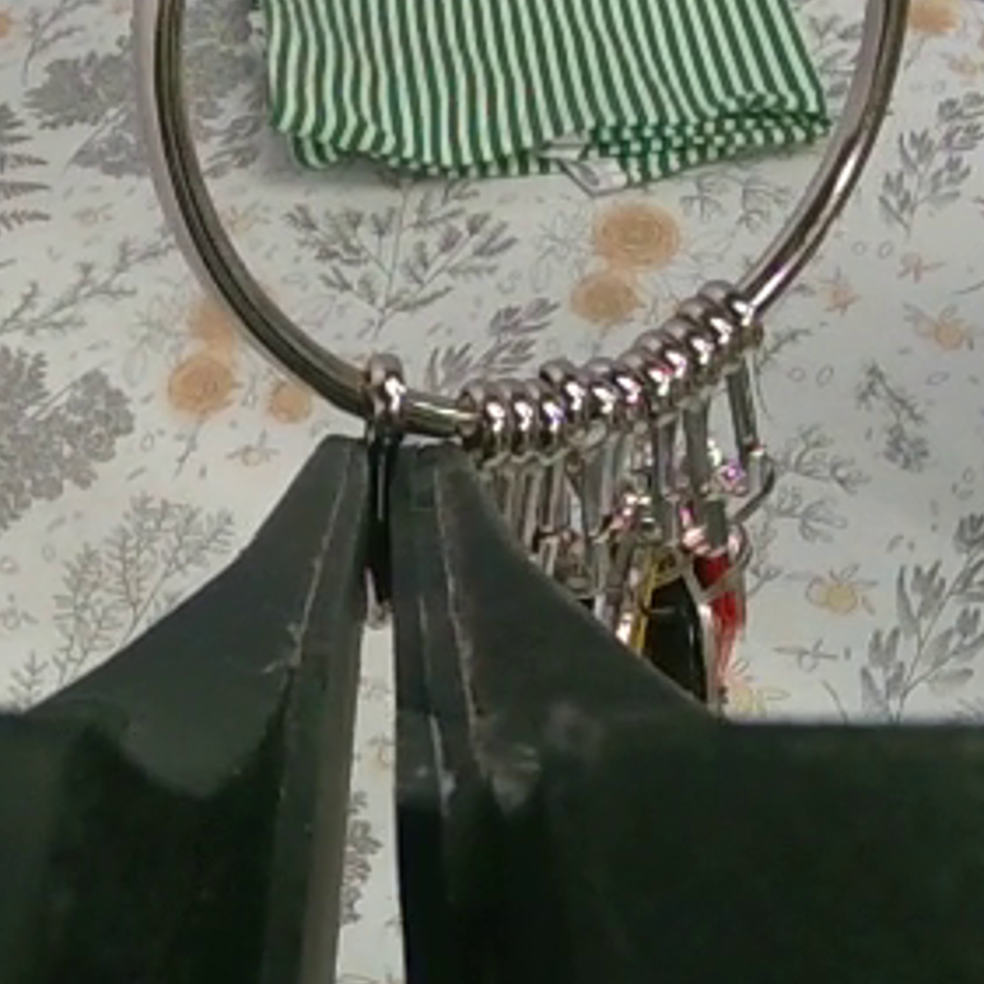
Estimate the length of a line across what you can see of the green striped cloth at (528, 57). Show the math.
True span ≈ 25.9 cm
Edge pixels: (271, 57), (807, 57)
Span in pixels = 807 - 271 = 536 px
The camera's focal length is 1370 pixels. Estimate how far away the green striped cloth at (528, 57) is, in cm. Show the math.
Depth = focal length · true span / span in pixels = 1370 · 25.9 / 536 = 66.2 cm
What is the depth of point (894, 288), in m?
0.591
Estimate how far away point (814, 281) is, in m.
0.596
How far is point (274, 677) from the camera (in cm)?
8.2
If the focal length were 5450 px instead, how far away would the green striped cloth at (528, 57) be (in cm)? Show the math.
Depth = focal length · true span / span in pixels = 5450 · 25.9 / 536 = 263.3 cm
